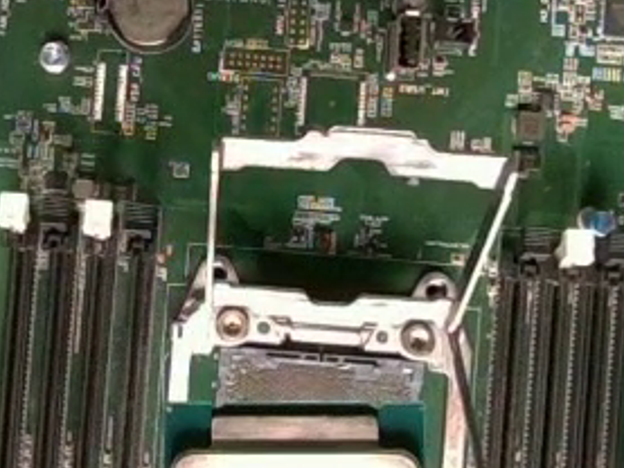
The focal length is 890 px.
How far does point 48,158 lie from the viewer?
0.224 m

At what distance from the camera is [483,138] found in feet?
0.764

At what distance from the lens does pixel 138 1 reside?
219mm

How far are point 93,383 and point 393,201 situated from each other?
89 mm

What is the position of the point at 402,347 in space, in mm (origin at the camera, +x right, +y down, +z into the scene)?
(22, 28, 227)

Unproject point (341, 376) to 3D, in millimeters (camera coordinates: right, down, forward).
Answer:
(7, 35, 228)

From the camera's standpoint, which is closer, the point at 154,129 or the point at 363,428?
the point at 363,428

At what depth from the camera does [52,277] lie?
0.221 meters

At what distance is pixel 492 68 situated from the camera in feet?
0.762

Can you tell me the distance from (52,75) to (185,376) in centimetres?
8.5

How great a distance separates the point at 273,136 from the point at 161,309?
53mm

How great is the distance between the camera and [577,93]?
0.234 meters

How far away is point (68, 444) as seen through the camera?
0.225 m

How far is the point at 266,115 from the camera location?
0.228 metres

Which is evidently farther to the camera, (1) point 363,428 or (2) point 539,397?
(2) point 539,397

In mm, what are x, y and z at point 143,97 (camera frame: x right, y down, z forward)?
(-44, -35, 225)

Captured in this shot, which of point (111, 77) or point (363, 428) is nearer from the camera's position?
point (363, 428)

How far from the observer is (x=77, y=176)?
22.4cm

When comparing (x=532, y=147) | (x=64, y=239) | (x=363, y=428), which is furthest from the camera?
(x=532, y=147)

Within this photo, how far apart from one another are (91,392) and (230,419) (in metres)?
0.083

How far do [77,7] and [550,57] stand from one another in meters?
0.123

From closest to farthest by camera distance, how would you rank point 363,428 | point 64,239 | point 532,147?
1. point 363,428
2. point 64,239
3. point 532,147

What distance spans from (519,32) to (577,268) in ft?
0.203
